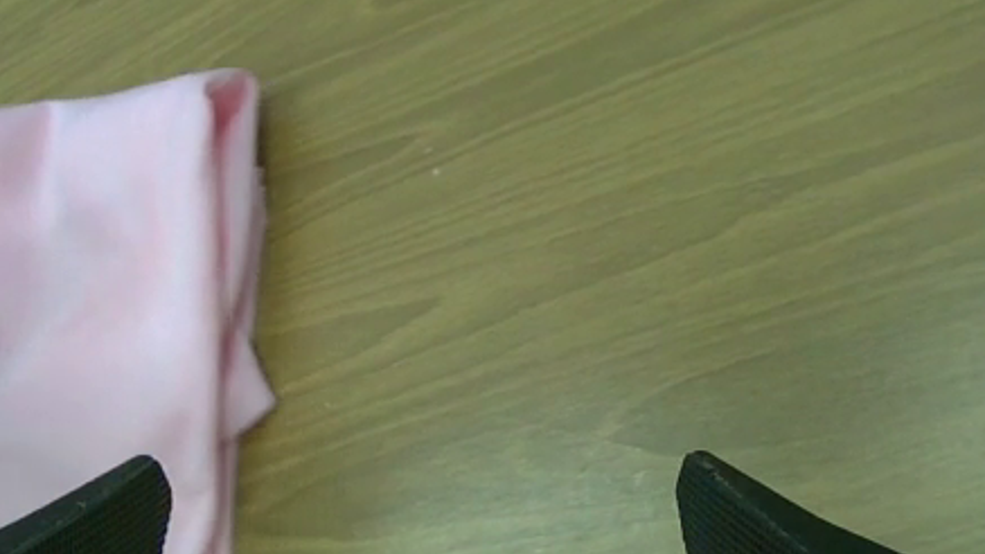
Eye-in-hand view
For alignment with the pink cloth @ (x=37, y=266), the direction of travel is left.
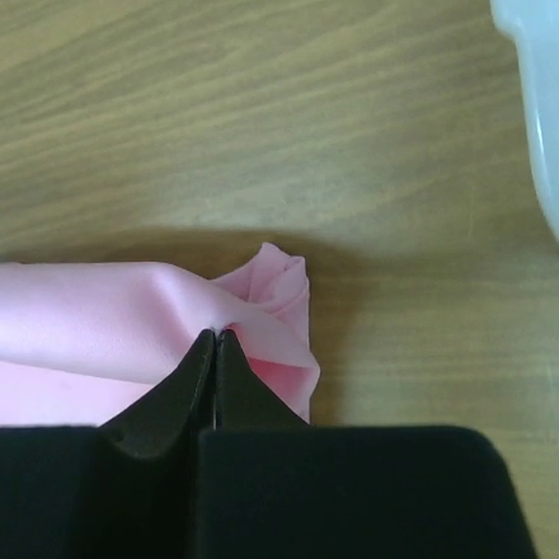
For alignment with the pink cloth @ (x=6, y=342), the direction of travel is left.
